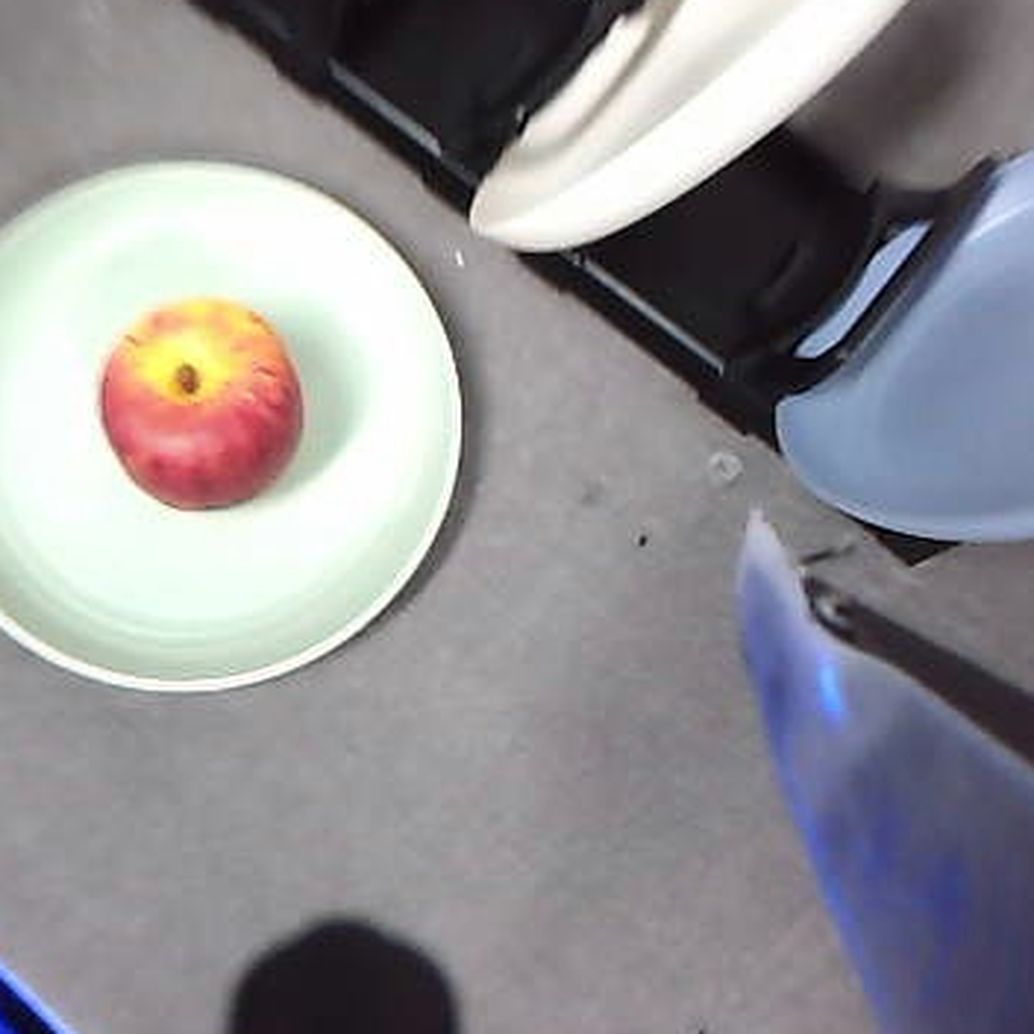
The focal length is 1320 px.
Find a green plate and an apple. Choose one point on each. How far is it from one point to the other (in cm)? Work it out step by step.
Green plate: pixel (133, 591), depth ~ 48.0 cm
Apple: pixel (204, 409), depth ~ 43.7 cm
Offset in the image plane ~ 7.5 cm
Depth offset = 48.0 - 43.7 = 4.3 cm
Straight-line distance = sqrt(offset in the image plane**2 + depth offset**2) = sqrt(7.5**2 + 4.3**2) = 8.6 cm
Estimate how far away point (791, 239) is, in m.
0.534
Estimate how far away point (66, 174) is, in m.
0.539
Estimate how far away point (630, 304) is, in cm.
50.9
